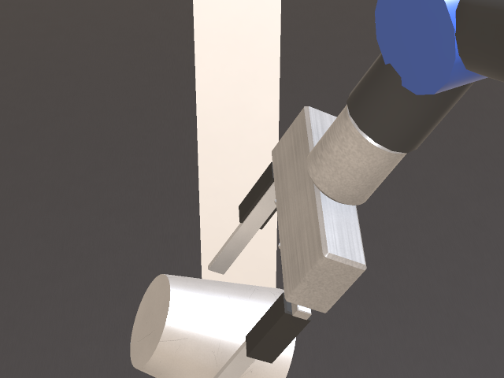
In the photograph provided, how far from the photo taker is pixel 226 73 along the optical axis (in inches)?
45.37

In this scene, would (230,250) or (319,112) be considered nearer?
(319,112)

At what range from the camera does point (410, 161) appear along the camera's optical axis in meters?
2.73

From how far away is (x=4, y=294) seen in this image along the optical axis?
2.25 m

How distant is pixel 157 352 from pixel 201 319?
0.03m

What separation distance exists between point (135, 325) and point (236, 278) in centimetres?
66.2

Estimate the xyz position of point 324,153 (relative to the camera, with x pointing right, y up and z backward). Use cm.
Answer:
(3.8, 1.8, -52.9)

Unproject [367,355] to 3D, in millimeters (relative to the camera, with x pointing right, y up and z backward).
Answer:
(236, -341, -2086)

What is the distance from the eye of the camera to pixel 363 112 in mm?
504

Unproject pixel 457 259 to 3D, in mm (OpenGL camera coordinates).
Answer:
(478, -164, -2362)

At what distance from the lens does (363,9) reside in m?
3.60

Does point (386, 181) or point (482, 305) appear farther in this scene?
point (386, 181)

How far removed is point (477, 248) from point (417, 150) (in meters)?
0.46

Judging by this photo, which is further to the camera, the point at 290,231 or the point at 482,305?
the point at 482,305

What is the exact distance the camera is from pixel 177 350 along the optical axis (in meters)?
0.61

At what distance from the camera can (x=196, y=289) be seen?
0.62 metres

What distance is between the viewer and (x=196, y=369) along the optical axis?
0.61 metres

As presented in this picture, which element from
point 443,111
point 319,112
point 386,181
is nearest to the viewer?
point 443,111

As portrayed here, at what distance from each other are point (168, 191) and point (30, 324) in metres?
0.58

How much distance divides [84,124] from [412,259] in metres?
1.06

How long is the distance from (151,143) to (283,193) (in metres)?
2.25

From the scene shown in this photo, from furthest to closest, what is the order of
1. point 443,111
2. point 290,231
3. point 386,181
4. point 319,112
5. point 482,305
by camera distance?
point 386,181 → point 482,305 → point 319,112 → point 290,231 → point 443,111

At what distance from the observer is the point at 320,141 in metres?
0.54
